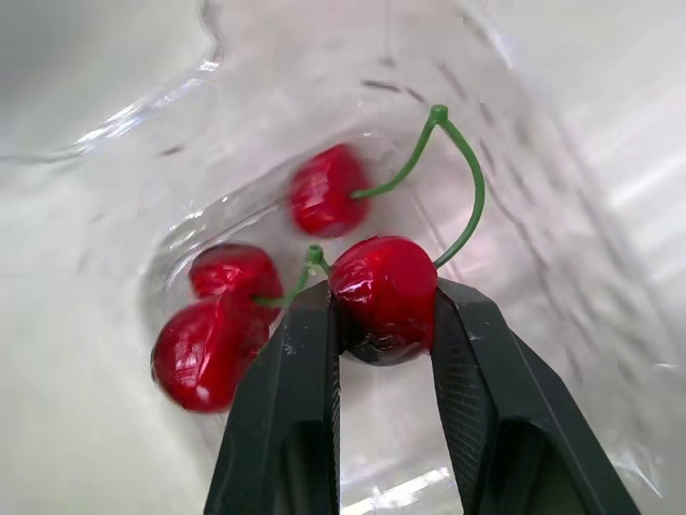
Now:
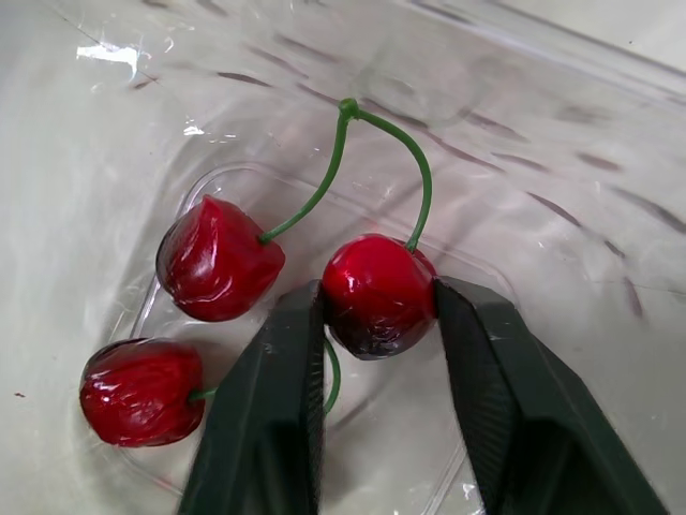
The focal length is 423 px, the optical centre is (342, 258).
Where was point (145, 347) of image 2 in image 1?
moved
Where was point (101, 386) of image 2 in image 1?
moved
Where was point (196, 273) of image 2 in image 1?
moved
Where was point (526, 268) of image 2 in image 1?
hidden
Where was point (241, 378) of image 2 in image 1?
on the gripper
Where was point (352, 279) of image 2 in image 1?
moved
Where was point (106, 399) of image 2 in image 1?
moved
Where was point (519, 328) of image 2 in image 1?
on the gripper
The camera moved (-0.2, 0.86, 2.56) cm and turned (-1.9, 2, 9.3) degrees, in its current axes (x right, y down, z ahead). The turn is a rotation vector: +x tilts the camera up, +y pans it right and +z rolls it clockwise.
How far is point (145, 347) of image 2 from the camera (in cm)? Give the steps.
Match in image 1: it moved, so can't triangulate
Estimated depth ≈ 11.5 cm
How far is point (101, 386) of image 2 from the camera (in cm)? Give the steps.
Match in image 1: it moved, so can't triangulate
Estimated depth ≈ 10.9 cm
